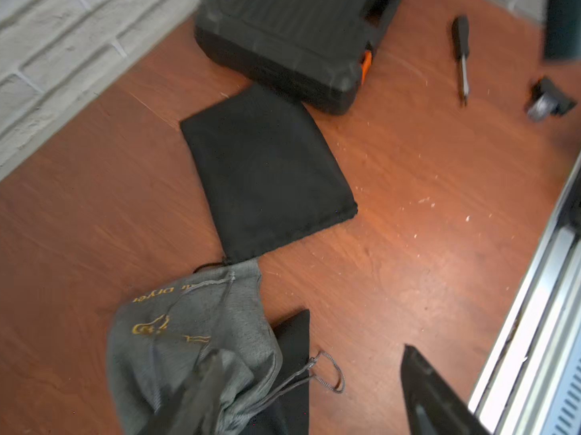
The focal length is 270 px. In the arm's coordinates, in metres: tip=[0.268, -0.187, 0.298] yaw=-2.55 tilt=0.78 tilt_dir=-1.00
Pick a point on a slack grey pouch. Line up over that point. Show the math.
Slack grey pouch: pixel (194, 321)
Going straight down, the gripper lands at: (310, 312)
Gap right in the image ≈ -0.122 m
Gap up in the image ≈ -0.005 m
Image right, in the arm's axes = (cos(yaw), sin(yaw)) = (cos(-2.55), sin(-2.55)) = (-0.830, -0.558)
Image up, in the arm's axes = (-sin(yaw), cos(yaw)) = (0.558, -0.830)
Move = gap right * image right + gap up * image up = -0.122 * (-0.830, -0.558) + (-0.005) * (0.558, -0.830) = (0.098, 0.072) m
Target = tip + move = (0.268, -0.187) + (0.098, 0.072) = (0.366, -0.115) m
Length of the move = sqrt(0.098^2 + 0.072^2) = 0.122 m
Lined up before moving (within 0.02 m)? 0.122 >= 0.02, so no
